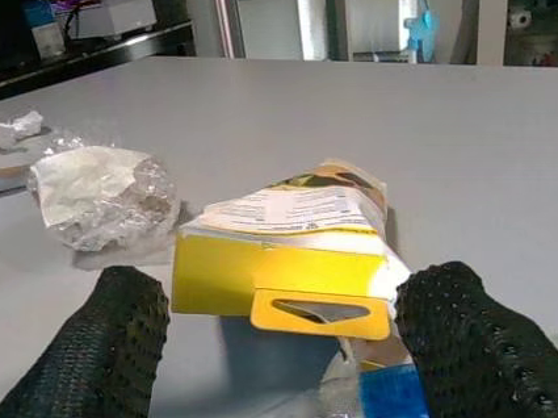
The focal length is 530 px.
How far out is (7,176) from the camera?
0.487m

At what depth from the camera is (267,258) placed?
0.199m

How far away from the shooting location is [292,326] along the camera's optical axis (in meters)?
0.181

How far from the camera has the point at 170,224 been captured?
1.155 ft

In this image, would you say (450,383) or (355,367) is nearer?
(450,383)

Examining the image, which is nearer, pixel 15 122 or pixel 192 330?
pixel 192 330

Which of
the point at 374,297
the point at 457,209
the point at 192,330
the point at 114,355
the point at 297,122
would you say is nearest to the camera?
the point at 114,355

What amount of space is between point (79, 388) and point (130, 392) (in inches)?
0.54

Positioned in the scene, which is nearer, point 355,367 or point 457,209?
point 355,367

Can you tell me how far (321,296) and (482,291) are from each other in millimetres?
107

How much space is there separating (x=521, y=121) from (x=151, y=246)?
0.312 m

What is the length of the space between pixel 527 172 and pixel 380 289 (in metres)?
0.210

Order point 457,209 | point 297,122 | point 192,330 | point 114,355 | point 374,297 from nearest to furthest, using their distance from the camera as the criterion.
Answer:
point 114,355, point 374,297, point 192,330, point 457,209, point 297,122

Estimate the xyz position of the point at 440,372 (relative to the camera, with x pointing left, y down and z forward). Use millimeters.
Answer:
(-27, 28, 89)

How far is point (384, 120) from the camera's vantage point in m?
0.501

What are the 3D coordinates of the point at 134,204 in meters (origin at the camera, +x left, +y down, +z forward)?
(0.097, -0.003, 0.348)

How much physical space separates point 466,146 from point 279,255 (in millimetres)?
264

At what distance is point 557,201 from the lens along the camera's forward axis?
0.316 m

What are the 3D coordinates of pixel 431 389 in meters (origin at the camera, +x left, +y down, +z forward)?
(-0.027, 0.032, 0.092)

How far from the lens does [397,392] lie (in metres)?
0.154

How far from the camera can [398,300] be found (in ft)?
0.371

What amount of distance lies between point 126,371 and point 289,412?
0.356 ft

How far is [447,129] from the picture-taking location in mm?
453
